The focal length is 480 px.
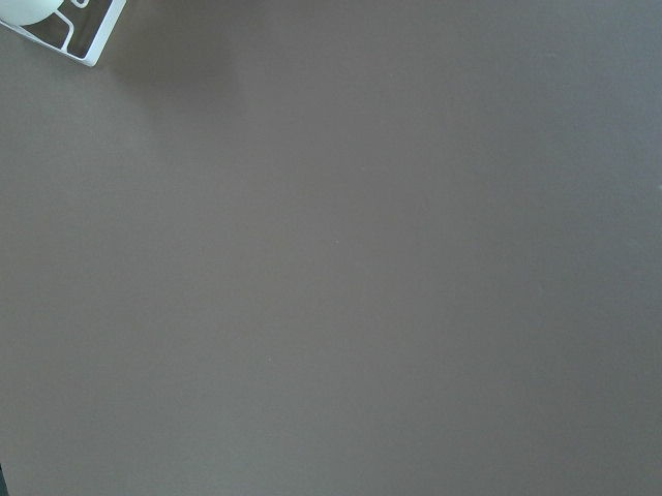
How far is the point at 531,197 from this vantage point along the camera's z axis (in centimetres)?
38.1

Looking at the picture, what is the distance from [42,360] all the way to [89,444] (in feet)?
0.278

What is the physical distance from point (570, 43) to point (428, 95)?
118 millimetres

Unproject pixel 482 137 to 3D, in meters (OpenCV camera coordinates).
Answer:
(0.122, -0.091, 0.387)

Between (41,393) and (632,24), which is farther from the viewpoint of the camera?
(41,393)

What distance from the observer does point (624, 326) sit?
0.368m

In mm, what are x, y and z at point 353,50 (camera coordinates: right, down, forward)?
(18, -168, 403)

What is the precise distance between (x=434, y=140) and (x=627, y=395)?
0.247 meters

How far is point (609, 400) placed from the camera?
1.203ft

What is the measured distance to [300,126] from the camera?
1.330 ft

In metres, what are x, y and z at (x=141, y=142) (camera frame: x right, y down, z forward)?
(-0.167, -0.095, 0.421)

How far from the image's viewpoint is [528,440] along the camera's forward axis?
372mm

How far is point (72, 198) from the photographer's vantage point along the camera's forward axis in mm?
426

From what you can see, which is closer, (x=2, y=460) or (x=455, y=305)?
(x=455, y=305)

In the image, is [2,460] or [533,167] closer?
[533,167]

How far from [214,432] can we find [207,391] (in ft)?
0.113

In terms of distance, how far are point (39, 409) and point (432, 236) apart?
371mm

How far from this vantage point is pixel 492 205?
0.384 meters

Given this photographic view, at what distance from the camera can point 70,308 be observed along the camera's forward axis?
0.421m

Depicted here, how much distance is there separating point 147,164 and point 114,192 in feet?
0.126

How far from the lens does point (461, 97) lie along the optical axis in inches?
15.39
